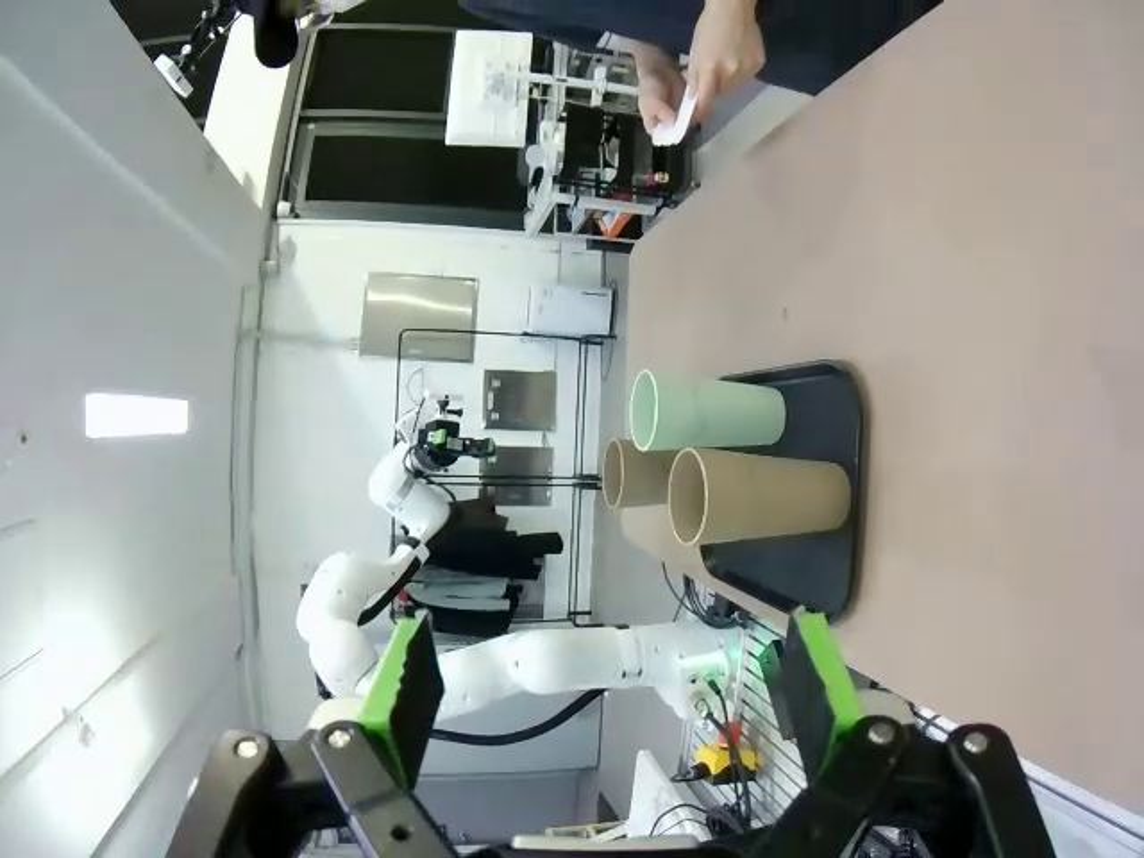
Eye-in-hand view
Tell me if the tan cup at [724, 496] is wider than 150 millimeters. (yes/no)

no

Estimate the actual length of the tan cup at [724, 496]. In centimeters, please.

17.3 centimeters

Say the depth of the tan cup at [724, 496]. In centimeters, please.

52.3 centimeters

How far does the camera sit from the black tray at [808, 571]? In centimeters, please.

62.9 centimeters

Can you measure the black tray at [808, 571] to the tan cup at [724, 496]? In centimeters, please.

18.2 centimeters

